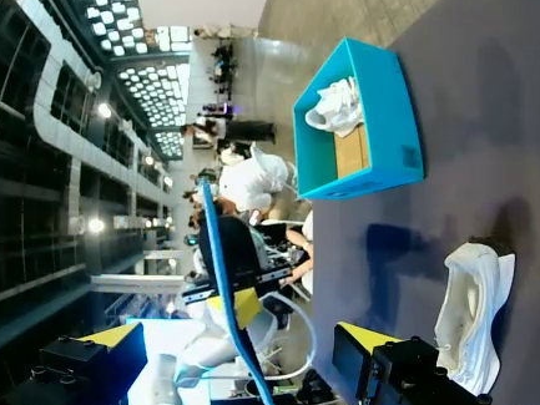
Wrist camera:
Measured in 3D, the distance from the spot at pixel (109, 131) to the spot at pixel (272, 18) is 5.33m.
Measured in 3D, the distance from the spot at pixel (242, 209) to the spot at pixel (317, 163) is 1.57m.
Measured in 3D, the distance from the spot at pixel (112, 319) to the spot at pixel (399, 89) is 7.79m.
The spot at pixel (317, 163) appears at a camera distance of 0.80m.
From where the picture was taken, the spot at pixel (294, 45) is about 3.19m away.
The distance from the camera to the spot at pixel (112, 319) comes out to 5.76m.
